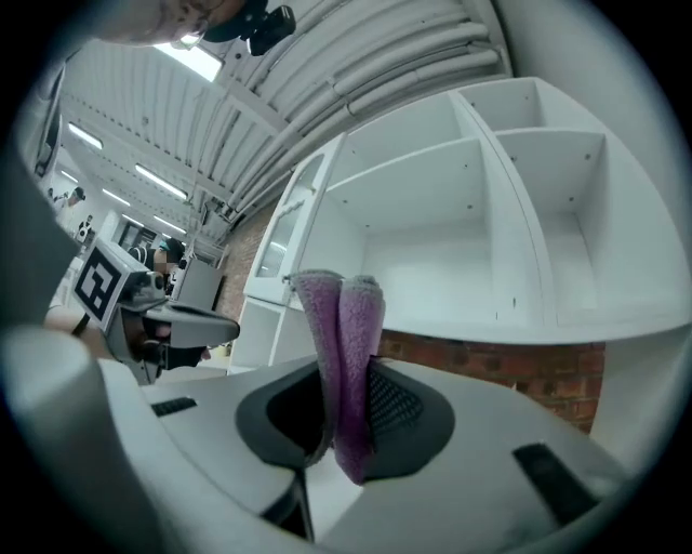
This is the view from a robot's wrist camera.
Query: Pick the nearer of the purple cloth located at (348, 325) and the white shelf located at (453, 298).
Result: purple cloth
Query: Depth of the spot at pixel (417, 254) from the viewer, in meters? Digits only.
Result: 0.457
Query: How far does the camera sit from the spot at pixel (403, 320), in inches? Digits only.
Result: 7.3
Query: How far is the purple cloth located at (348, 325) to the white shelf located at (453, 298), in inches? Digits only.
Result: 14.7
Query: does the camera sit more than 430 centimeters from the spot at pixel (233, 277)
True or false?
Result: False.
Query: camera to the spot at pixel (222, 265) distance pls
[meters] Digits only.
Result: 2.505
